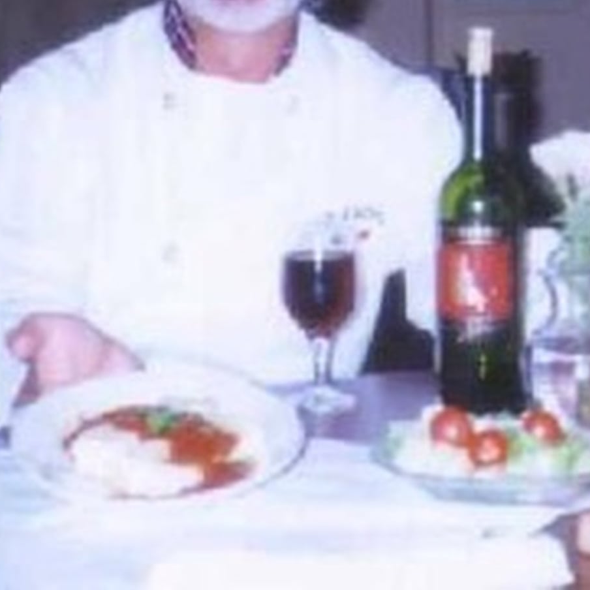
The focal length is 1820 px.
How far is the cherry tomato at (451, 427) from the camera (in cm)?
163.3
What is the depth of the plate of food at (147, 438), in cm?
167.5
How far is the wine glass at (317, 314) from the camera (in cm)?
196.0
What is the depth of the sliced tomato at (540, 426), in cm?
163.2
